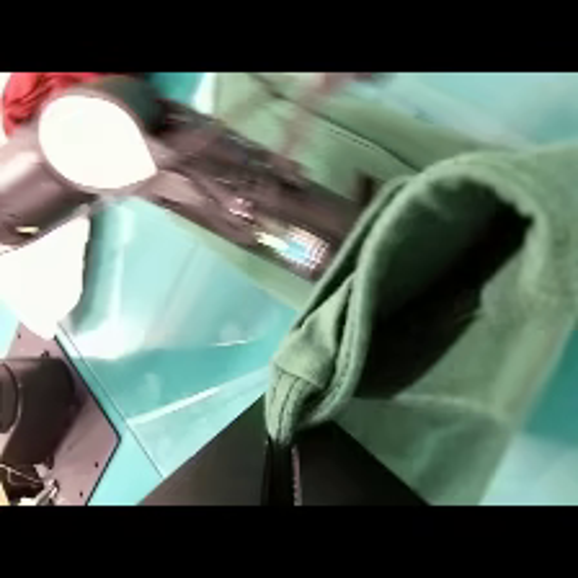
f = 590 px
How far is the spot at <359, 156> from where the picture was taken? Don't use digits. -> forty-three centimetres
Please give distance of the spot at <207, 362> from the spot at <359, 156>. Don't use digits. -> twenty-five centimetres
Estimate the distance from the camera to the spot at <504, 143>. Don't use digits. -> thirty-eight centimetres
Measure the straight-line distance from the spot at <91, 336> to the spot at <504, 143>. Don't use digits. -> fifty-one centimetres
